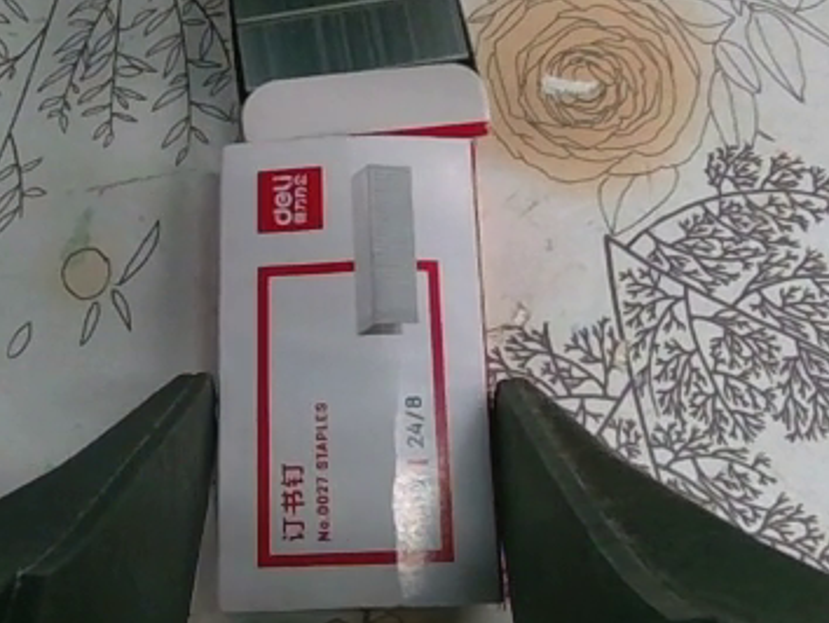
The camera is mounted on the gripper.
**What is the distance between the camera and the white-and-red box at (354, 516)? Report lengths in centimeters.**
13.4 cm

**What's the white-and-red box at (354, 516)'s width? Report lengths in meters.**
0.037 m

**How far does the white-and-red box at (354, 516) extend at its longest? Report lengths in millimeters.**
66 mm

